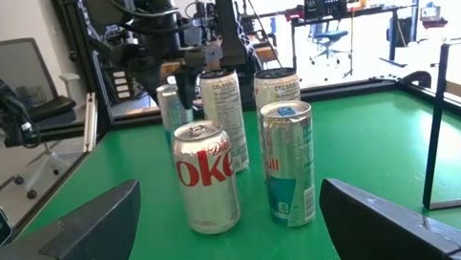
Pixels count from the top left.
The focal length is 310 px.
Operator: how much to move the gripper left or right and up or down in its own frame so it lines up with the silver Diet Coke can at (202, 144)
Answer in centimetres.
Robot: left by 1.7 centimeters, down by 6.1 centimeters
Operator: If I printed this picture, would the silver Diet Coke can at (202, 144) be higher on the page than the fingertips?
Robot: yes
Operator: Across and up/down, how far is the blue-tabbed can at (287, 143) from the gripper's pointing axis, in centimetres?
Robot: right by 7.1 centimeters, down by 5.8 centimeters
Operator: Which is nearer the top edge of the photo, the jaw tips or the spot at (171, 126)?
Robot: the spot at (171, 126)
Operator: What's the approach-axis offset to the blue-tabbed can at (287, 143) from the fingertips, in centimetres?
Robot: 20.6 centimeters
